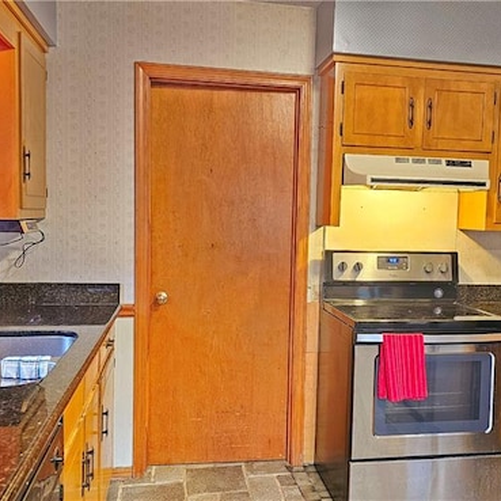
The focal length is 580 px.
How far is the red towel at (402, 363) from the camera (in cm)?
257.0
